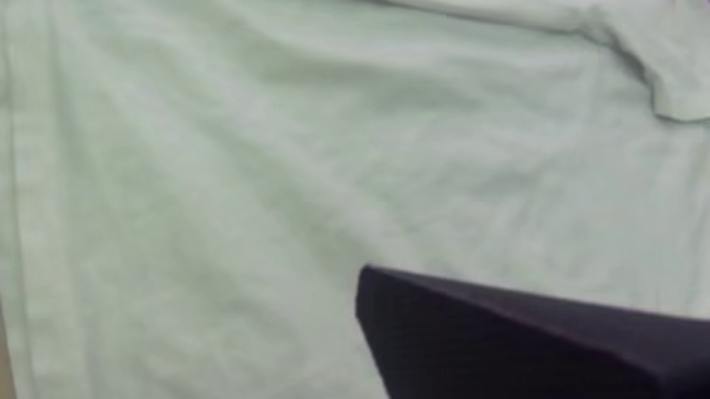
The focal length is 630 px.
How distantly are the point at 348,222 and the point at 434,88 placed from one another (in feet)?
0.38

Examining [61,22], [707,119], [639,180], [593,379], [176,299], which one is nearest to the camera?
[593,379]

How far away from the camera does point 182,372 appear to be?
246mm

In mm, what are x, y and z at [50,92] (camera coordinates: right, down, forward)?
(-148, -52, 280)

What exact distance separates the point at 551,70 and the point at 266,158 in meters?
0.23

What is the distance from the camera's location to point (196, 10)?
1.100 ft

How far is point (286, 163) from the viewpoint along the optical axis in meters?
0.30

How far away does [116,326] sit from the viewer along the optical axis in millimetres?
244

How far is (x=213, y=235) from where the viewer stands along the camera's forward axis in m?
0.27

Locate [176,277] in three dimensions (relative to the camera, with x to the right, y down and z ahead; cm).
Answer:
(-7.5, 3.4, 26.1)

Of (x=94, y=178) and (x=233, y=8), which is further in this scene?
(x=233, y=8)

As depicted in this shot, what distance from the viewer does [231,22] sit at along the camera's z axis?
339mm

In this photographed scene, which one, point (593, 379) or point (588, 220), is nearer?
point (593, 379)

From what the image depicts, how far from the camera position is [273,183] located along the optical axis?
0.961ft

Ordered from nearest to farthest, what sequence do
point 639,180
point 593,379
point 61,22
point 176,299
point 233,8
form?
1. point 593,379
2. point 176,299
3. point 61,22
4. point 233,8
5. point 639,180

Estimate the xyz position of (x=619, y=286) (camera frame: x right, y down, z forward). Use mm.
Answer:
(161, 54, 353)

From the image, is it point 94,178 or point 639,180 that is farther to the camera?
point 639,180

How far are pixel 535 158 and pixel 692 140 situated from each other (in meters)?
0.19

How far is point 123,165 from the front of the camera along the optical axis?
275 millimetres

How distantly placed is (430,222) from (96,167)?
0.538 feet

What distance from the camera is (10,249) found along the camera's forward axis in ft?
0.79

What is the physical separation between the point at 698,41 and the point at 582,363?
585 mm

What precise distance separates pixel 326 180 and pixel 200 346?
10.0cm
